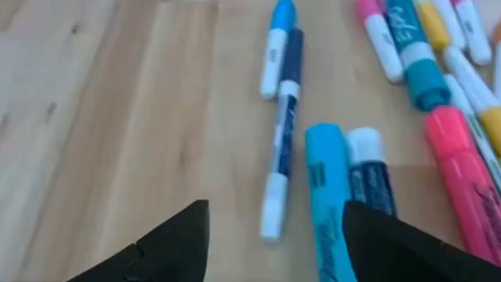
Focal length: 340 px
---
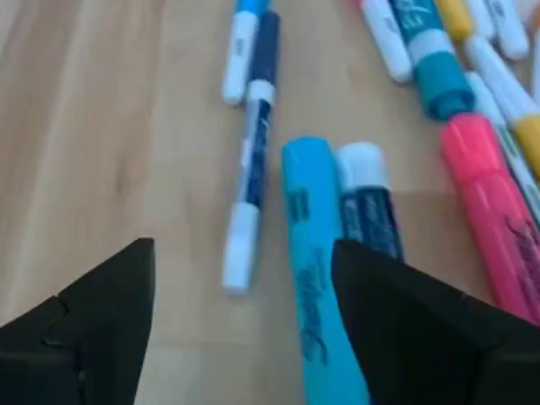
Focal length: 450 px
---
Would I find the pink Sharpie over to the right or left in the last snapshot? right
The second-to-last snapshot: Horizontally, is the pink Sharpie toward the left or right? right
